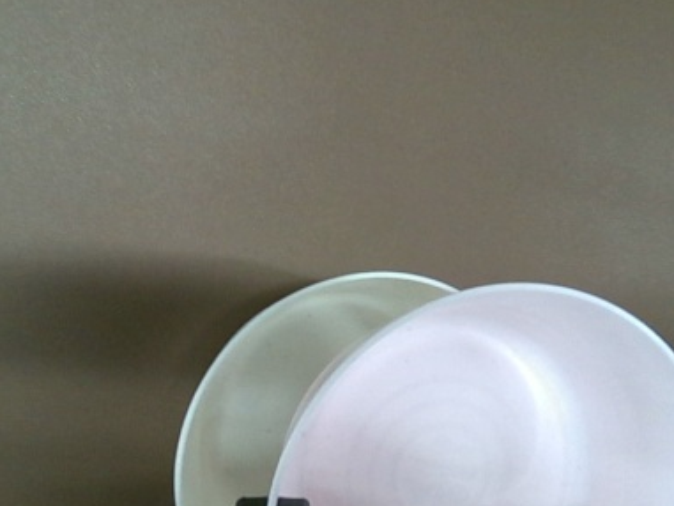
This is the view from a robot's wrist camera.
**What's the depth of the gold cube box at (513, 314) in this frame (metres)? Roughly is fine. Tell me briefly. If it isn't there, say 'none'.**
none

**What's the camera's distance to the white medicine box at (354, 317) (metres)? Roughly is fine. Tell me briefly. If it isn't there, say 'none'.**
none

